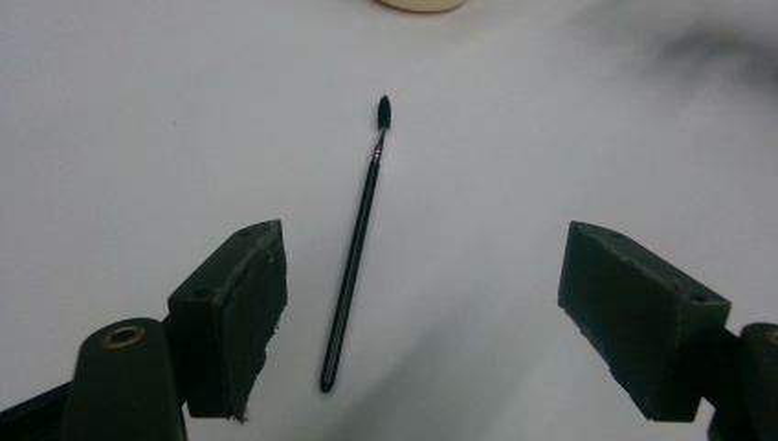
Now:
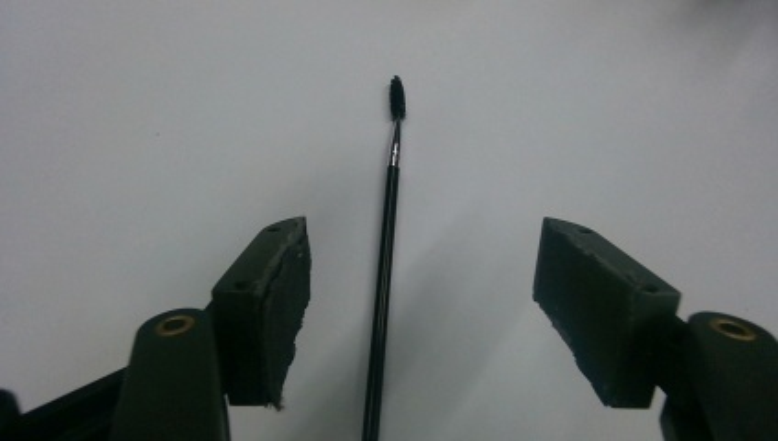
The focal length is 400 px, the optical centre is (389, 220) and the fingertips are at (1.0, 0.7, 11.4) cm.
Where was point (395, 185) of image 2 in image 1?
[374, 178]
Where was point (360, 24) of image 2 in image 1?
[360, 56]
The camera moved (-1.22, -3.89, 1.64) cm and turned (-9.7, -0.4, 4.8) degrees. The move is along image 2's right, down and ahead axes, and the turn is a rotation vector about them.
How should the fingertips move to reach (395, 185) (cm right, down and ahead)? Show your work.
In image 1: (374, 178)
Lens distortion: small
With the camera's turn undone = (374, 178) rotated by (9.7, 0.4, -4.8) degrees = (370, 109)
Parallax in y = 109 − 185 = -76 px
Pixels from centre = 109 − 220 = -111 px
Depth = (focal length × move down − pixels from centre × move ahead) / parallax = (400 × (-3.89) − (-111) × 1.64) / (-76) = (-1556 − (-182.04)) / (-76) = -1373.96 / (-76) = 18.1 cm
Right of the camera = (x − centre x) × depth / focal length = (395 − 389) × 18.1 / 400 = 0.3 cm
Down from the camera = (y − centre y) × depth / focal length = (185 − 220) × 18.1 / 400 = -1.6 cm
From the fingertips = (right, down, depth) − fingertips = (0.3, -1.6, 18.1) − (1.0, 0.7, 11.4) = (-0.7, -2.3, 6.7) cm
Between the fingers? no
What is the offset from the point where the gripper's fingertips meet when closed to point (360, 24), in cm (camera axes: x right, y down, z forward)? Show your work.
In image 1: (360, 56)
Lens distortion: small
With the camera's turn undone = (360, 56) rotated by (9.7, 0.4, -4.8) degrees = (342, -26)
Parallax in y = -26 − 24 = -50 px
Pixels from centre = -26 − 220 = -246 px
Depth = (focal length × move down − pixels from centre × move ahead) / parallax = (400 × (-3.89) − (-246) × 1.64) / (-50) = (-1556 − (-403.44)) / (-50) = -1152.56 / (-50) = 23.1 cm
Right of the camera = (x − centre x) × depth / focal length = (360 − 389) × 23.1 / 400 = -1.7 cm
Down from the camera = (y − centre y) × depth / focal length = (24 − 220) × 23.1 / 400 = -11.3 cm
From the fingertips = (right, down, depth) − fingertips = (-1.7, -11.3, 23.1) − (1.0, 0.7, 11.4) = (-2.7, -12.0, 11.7) cm
Between the fingers? no
